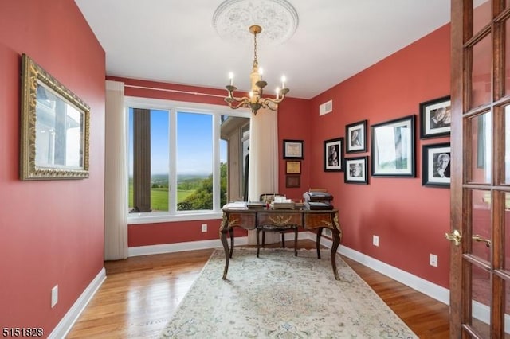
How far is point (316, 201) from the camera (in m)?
2.871
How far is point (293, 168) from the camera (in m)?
4.320
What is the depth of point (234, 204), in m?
2.758
